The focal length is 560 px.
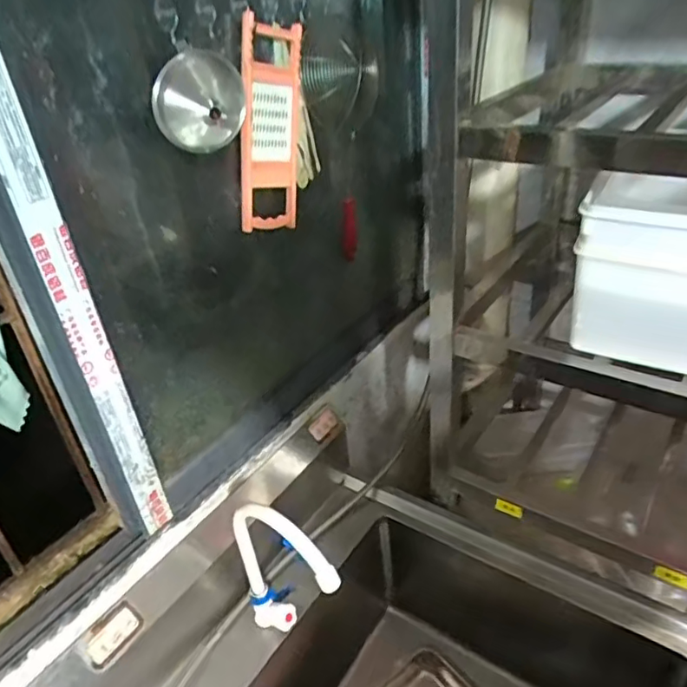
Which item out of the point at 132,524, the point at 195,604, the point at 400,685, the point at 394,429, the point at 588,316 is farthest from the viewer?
the point at 394,429

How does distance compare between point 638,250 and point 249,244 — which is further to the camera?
point 249,244

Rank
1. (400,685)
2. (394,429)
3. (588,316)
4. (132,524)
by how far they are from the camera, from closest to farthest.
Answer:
1. (588,316)
2. (132,524)
3. (400,685)
4. (394,429)

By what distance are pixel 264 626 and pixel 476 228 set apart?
823 millimetres

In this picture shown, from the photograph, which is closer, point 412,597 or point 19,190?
point 19,190

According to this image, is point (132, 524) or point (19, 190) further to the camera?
point (132, 524)

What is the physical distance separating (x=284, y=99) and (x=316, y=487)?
26.75 inches

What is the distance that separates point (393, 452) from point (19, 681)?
86.1 cm

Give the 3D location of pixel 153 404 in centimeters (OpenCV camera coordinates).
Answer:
(-25.2, 8.1, 74.2)

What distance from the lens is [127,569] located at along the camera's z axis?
75.8 cm

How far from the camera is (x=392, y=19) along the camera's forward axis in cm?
87.5

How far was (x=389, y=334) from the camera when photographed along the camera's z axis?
120.5cm

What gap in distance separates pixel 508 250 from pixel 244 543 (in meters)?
0.817

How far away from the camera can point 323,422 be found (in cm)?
102.4

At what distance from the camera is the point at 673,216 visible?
61.1 cm

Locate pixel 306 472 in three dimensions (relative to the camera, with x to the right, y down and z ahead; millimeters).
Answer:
(-68, 239, 1039)

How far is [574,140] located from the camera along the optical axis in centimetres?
59.9

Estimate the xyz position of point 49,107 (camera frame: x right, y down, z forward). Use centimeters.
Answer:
(-28.9, -23.2, 55.1)

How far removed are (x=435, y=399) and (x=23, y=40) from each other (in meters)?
0.740

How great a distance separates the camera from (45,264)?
58.0cm

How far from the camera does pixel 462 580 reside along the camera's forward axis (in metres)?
0.986

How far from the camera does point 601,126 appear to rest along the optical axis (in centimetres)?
116.4

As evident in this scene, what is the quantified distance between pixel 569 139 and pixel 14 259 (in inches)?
23.56
